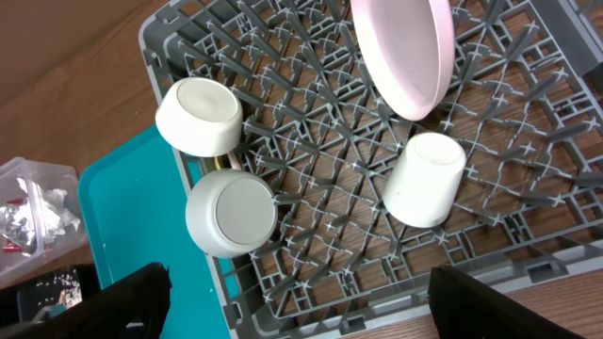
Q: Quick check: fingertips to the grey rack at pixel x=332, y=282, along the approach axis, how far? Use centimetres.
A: 23.9
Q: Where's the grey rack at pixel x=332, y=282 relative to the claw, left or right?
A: right
